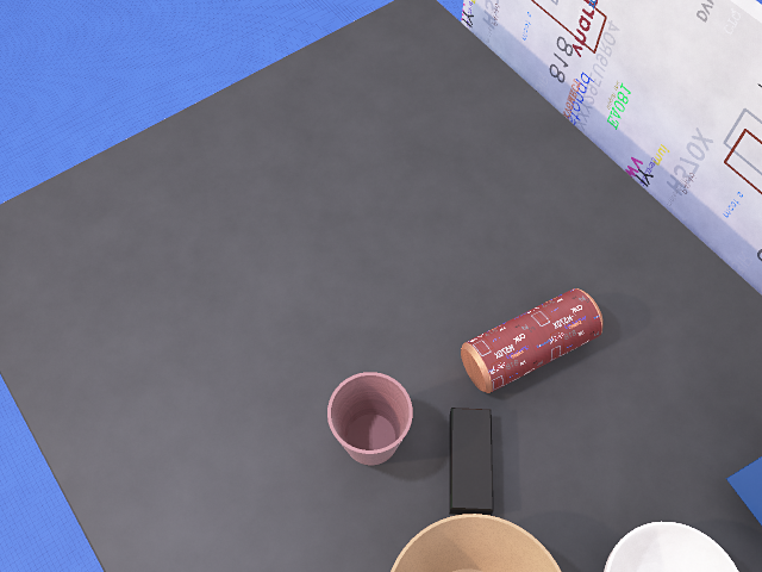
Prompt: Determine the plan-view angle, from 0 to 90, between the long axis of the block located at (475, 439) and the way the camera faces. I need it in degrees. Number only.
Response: 3

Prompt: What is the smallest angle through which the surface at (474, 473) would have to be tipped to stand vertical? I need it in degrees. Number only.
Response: 90

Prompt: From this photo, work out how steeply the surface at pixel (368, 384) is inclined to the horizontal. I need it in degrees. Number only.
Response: 81

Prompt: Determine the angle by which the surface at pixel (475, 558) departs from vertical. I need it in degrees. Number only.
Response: 29

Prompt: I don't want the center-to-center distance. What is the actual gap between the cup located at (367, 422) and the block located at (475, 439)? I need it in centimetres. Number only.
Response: 4.5

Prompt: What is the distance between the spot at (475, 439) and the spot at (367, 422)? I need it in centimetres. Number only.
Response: 10.4

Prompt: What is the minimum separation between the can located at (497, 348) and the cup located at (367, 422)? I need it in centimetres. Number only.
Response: 8.0

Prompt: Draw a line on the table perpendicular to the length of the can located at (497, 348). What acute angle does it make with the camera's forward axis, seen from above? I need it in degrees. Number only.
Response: 28

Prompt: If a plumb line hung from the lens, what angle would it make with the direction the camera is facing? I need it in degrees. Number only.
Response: 29

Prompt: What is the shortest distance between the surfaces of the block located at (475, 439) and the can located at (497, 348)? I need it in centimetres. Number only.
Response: 1.6

